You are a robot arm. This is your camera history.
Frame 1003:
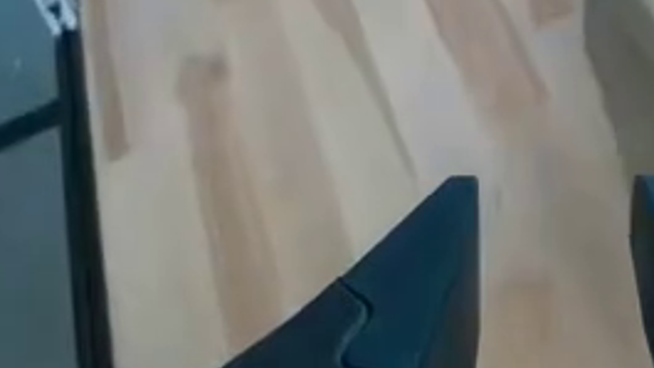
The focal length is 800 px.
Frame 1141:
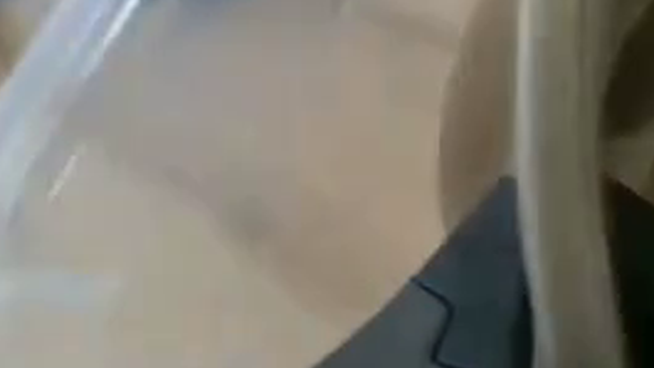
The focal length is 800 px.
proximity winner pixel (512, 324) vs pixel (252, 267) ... pixel (512, 324)
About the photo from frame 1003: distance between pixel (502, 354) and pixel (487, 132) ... 124 mm
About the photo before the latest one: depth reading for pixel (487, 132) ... 446 mm
